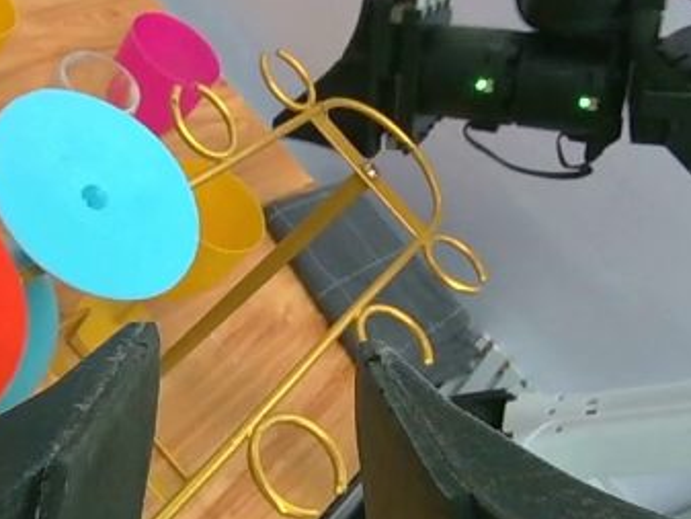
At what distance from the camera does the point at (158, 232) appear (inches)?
That's 9.8 in.
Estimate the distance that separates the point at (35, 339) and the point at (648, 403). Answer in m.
Roughly 0.460 m in a straight line.
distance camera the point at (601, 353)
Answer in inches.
36.3 in from the camera.
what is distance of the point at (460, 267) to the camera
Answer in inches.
Somewhere near 38.0 in.
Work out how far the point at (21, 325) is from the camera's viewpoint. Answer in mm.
I'd estimate 198 mm.
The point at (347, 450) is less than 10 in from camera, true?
No
